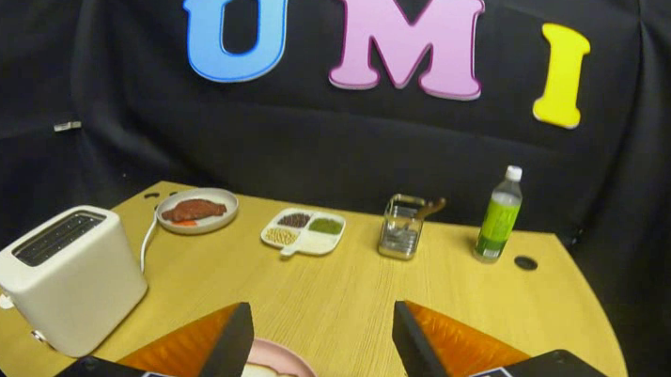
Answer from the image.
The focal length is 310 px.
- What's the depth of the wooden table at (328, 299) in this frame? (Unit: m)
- 0.445 m
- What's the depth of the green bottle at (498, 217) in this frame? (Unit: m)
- 0.501 m
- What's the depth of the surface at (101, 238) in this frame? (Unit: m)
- 0.298 m
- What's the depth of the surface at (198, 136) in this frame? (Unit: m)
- 0.783 m
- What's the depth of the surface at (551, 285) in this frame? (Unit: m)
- 0.454 m
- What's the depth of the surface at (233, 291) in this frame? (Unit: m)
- 0.440 m
